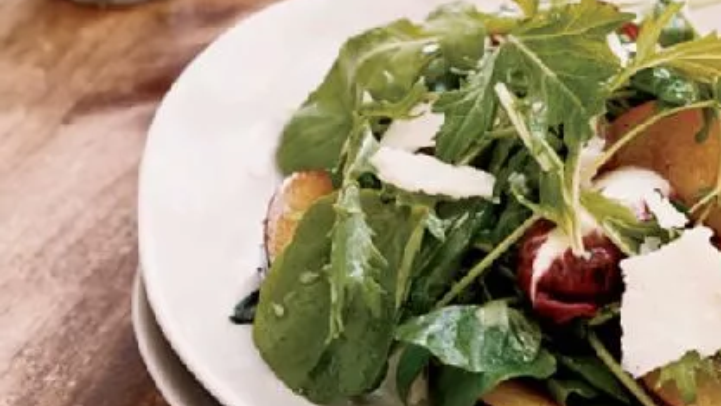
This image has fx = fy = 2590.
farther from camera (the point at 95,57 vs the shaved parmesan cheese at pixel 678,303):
point at 95,57
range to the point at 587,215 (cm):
59.9
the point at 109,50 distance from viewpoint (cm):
80.5
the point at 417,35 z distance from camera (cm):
67.3
